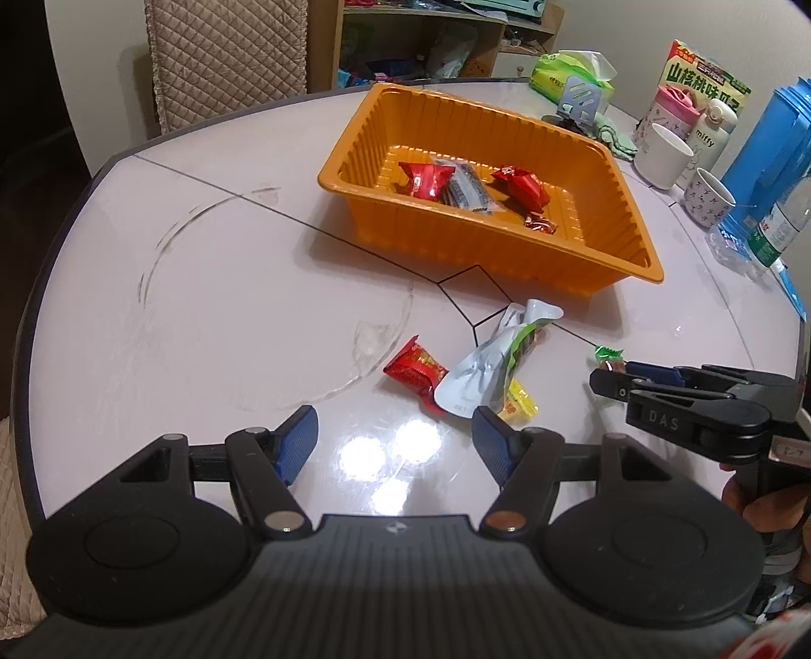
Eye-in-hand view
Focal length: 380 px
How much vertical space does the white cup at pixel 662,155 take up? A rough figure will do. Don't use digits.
Three inches.
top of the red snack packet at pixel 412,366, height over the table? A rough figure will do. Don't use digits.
One inch.
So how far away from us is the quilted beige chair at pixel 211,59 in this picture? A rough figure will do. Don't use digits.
Twenty-eight inches.
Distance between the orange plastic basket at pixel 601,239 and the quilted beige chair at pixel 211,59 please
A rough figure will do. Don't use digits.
Thirty-nine inches.
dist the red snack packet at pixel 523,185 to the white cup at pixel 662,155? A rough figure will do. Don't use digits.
Thirteen inches.
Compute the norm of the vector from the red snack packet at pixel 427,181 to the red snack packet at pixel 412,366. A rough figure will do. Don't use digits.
Seven inches.
